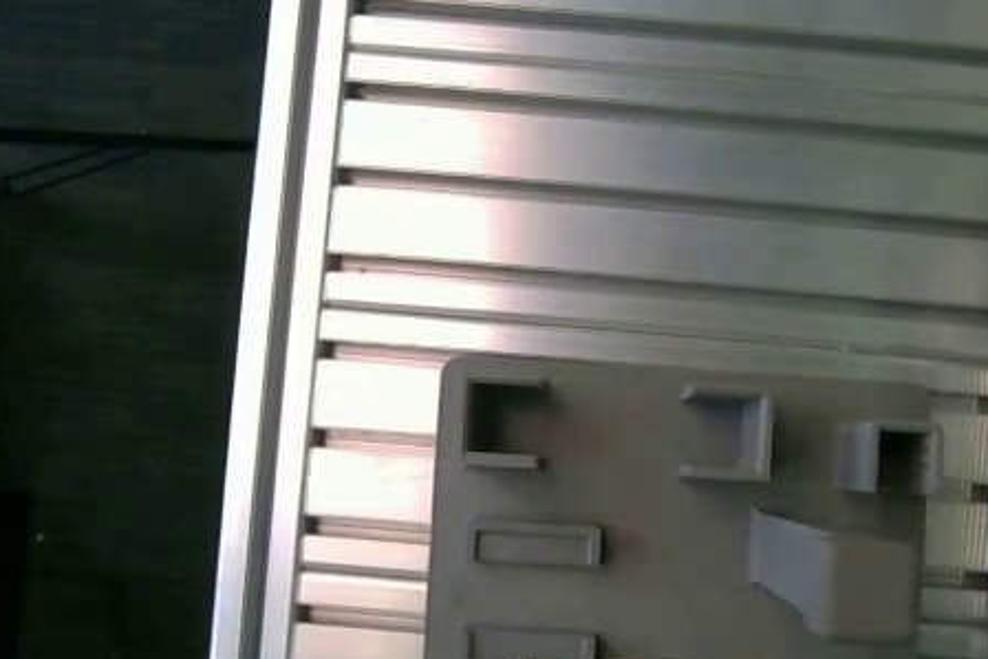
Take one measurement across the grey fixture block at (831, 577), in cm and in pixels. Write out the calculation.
Actual span ≈ 3.0 cm
Edge pixels: (818, 635), (841, 533)
Apparent span = √((841 - 818)² + (635 - 533)²) = 105 px
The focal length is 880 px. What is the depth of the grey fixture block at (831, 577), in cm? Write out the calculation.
Distance from the camera = focal length · actual span / apparent span = 880 · 3.0 / 105 = 25.1 cm
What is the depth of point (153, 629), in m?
1.232
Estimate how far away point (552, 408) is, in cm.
39.0
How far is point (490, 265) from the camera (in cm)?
39.9
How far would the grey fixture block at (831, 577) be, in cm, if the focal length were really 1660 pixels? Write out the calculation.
Distance from the camera = focal length · actual span / apparent span = 1660 · 3.0 / 105 = 47.4 cm
